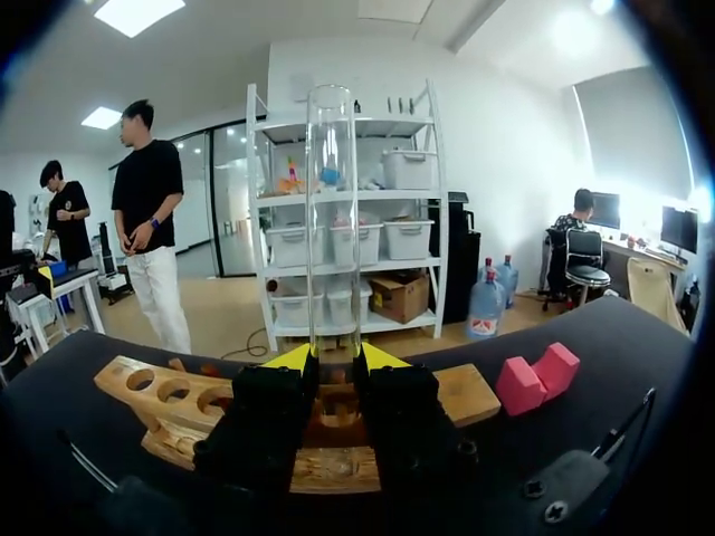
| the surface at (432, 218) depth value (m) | 1.72 |
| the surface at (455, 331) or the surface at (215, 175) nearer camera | surface at (455, 331) |
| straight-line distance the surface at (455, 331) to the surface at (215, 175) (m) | 3.56 |
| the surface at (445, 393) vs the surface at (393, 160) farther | surface at (393, 160) |
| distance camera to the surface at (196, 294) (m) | 2.61 |
